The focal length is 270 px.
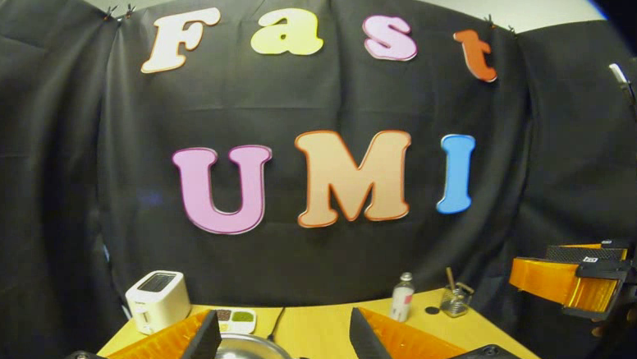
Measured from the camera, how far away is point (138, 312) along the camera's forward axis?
0.474m

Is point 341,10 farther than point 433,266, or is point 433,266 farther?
point 433,266

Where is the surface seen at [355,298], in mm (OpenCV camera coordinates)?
(139, 461, 817)

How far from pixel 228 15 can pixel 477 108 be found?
36.60 inches

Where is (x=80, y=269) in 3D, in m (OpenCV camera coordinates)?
(-0.780, 0.330, 0.549)

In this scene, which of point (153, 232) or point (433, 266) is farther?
point (433, 266)

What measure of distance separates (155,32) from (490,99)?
1247 mm

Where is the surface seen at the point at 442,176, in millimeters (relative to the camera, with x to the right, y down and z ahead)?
(406, -17, 793)

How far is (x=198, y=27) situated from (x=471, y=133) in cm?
102.1

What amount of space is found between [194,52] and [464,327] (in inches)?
51.02

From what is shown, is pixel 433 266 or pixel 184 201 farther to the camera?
pixel 433 266

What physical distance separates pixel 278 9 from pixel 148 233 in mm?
970

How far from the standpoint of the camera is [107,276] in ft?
2.185

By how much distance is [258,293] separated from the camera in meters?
0.779

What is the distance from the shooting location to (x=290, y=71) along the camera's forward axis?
72.3 cm

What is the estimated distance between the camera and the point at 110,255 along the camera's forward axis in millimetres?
704

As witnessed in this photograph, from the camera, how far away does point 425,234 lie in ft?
2.692

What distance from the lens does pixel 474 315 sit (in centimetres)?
64.7

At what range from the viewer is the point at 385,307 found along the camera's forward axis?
0.765 m

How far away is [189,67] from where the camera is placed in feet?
2.276

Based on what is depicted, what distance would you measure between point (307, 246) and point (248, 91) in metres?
0.555
